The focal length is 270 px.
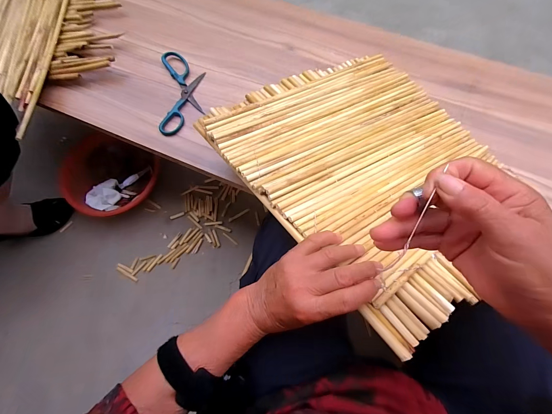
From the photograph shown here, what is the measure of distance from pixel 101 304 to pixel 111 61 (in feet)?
1.972

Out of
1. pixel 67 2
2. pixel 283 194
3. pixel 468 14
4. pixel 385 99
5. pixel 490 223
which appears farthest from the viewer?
pixel 468 14

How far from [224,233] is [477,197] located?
0.672 m

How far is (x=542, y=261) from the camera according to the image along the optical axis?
15.5cm

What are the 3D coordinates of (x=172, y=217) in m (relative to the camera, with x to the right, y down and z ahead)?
(-0.300, 0.029, 0.793)

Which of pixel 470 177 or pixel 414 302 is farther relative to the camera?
pixel 414 302

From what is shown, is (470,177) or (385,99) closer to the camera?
(470,177)

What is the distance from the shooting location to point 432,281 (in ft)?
1.005

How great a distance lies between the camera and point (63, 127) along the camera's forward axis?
2.764 feet

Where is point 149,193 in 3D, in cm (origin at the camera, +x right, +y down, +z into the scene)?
(-36.4, -3.9, 78.7)

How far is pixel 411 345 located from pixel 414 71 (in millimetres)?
565

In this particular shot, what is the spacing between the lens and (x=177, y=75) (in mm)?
587

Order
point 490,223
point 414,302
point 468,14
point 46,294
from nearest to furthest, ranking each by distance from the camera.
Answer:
point 490,223
point 414,302
point 46,294
point 468,14

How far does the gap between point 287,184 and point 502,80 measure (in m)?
0.565

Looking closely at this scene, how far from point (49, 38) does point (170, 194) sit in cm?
43.5

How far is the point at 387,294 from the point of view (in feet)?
0.907

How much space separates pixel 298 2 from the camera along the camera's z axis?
962 mm

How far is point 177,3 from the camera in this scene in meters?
0.643

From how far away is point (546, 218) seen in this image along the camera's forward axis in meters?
0.162

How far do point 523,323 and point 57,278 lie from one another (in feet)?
3.249

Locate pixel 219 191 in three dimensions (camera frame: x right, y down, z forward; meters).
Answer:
(-0.167, -0.048, 0.803)

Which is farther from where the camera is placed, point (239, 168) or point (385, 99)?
point (385, 99)

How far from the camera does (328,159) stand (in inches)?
15.66
